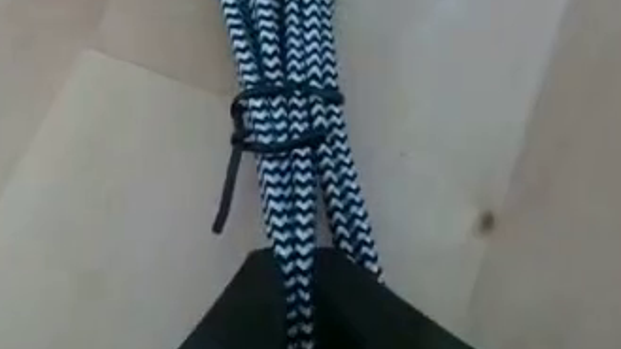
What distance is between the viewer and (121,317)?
0.367 feet

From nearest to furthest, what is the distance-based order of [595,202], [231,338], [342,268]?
1. [231,338]
2. [342,268]
3. [595,202]

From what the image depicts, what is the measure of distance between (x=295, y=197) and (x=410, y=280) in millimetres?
27

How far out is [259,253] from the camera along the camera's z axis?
104 mm

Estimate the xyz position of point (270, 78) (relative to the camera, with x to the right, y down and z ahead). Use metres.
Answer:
(-0.008, -0.018, 0.112)

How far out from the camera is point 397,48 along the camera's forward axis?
0.130m

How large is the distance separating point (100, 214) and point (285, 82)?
45mm

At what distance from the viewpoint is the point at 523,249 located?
118mm

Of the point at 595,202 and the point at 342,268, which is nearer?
the point at 342,268

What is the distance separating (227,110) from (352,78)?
1.04 inches

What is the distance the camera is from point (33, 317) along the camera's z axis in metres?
0.111

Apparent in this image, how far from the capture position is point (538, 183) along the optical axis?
121 mm

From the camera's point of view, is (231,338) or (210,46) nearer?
(231,338)

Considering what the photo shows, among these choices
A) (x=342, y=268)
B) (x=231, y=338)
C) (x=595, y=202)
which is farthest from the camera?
(x=595, y=202)

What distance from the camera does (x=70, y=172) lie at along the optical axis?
12.0 cm

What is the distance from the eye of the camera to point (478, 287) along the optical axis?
0.115 meters

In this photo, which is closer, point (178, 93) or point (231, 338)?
point (231, 338)

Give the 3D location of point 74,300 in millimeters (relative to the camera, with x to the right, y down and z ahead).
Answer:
(-45, 24, 113)

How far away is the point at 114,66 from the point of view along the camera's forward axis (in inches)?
5.02

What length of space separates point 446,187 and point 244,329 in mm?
60

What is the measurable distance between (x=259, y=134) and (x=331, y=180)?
0.050 ft

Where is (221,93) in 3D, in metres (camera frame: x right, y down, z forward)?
(-0.019, -0.017, 0.126)

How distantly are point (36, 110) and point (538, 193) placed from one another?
0.102 metres
